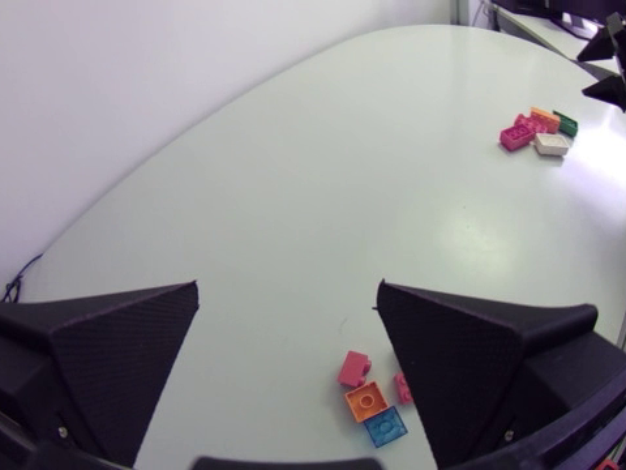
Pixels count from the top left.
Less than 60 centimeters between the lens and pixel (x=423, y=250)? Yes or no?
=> Yes.
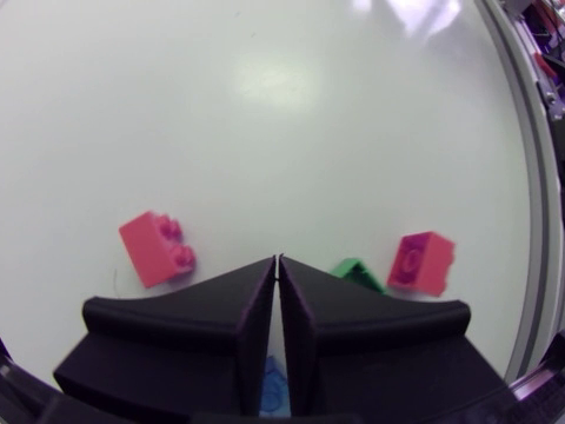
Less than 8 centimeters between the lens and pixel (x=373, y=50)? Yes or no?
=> No.
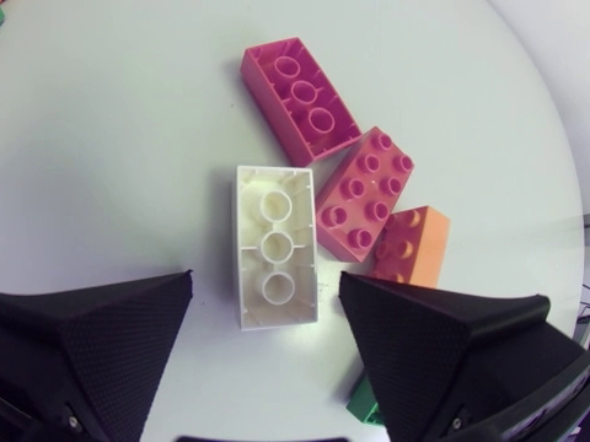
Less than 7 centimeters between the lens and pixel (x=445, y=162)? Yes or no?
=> No.
